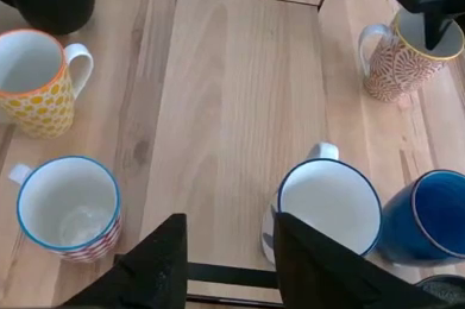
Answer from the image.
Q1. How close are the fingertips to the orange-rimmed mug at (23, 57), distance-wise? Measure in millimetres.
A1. 384

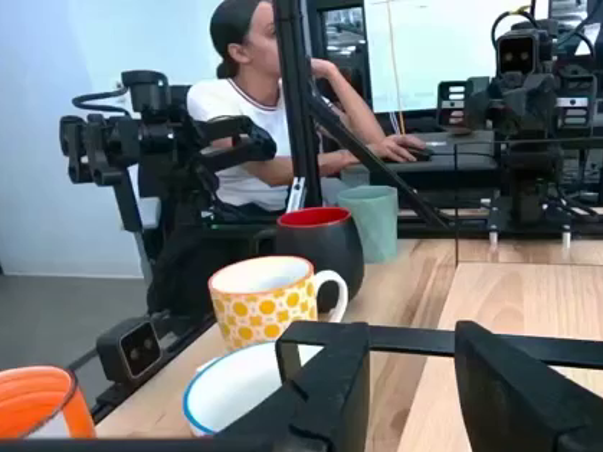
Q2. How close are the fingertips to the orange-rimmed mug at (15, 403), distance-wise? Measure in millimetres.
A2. 287

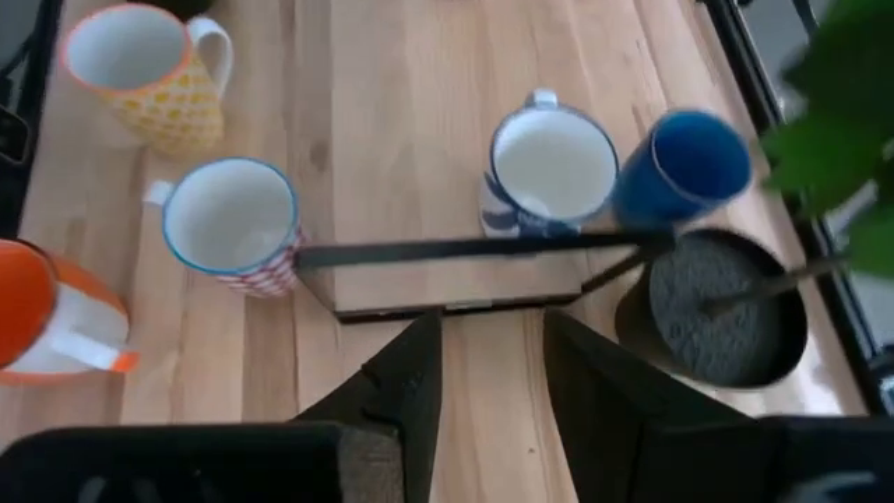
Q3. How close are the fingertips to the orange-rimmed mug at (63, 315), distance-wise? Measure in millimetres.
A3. 297

